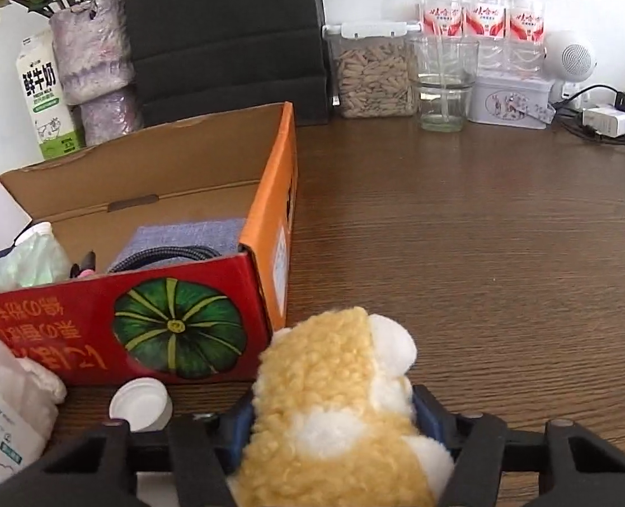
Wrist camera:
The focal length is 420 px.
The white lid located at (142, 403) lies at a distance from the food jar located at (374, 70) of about 45.7 cm.
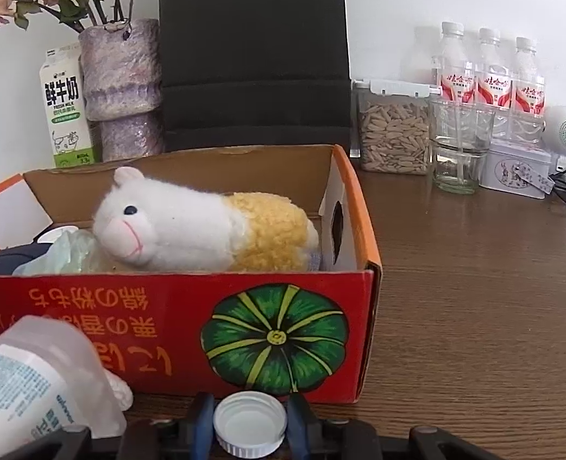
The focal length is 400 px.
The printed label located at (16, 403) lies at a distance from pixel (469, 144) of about 53.6 cm.
